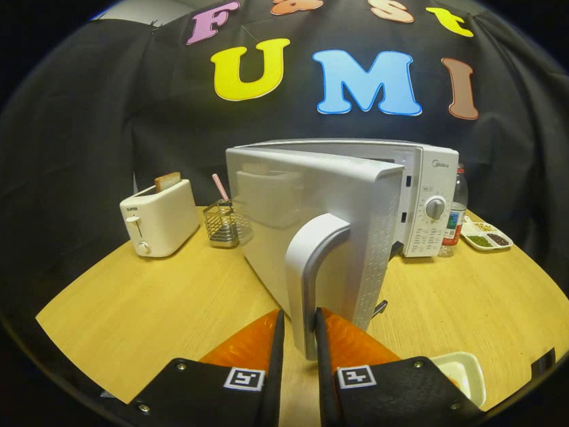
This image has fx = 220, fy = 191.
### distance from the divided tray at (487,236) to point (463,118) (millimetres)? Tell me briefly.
I'd say 470 millimeters.

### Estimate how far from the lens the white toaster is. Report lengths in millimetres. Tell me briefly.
Roughly 455 millimeters from the viewpoint.

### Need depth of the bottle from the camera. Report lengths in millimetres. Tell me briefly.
329 millimeters, roughly.

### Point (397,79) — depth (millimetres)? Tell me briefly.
Its depth is about 531 millimeters.

